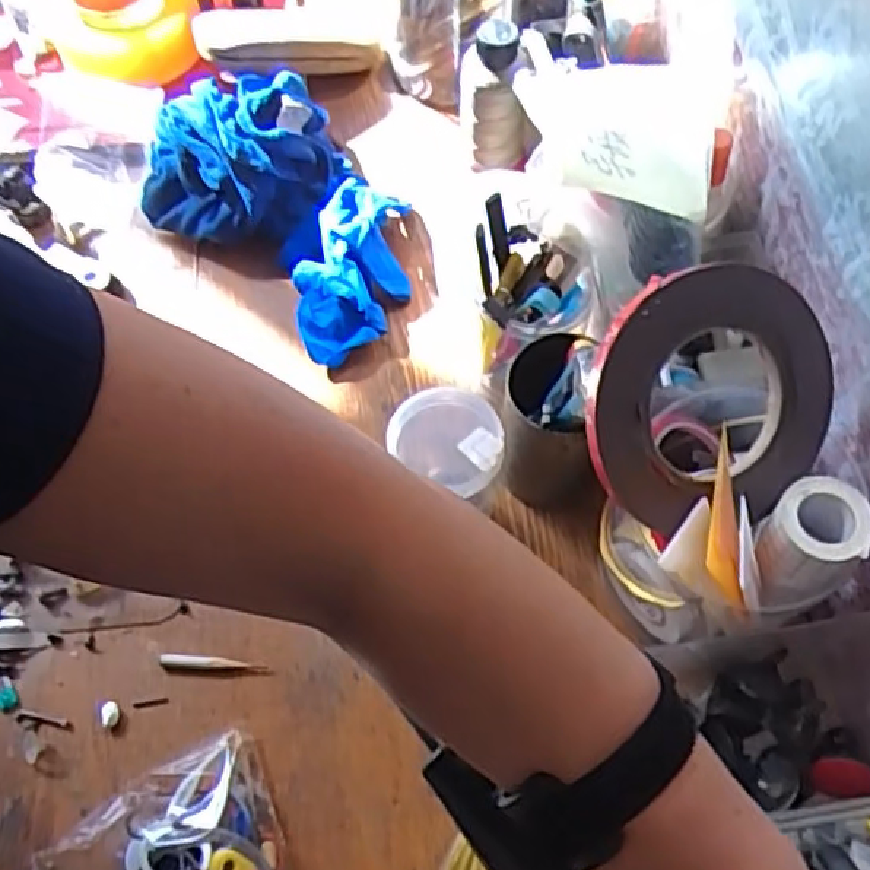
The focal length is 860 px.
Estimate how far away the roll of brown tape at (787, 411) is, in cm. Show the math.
Endpoints: (671, 274), (671, 537)
Physical size ≈ 13.3 cm
Size in the image = 537 - 274 = 263 px
Distance from the camera = focal length × physical size / size in the image = 860 × 13.3 / 263 = 43.5 cm
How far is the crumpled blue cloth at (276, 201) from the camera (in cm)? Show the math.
Endpoints: (167, 101), (408, 302)
Physical size ≈ 23.4 cm
Size in the image = √((408 - 167)² + (302 - 101)²) = 314 px
Distance from the camera = focal length × physical size / size in the image = 860 × 23.4 / 314 = 64.1 cm
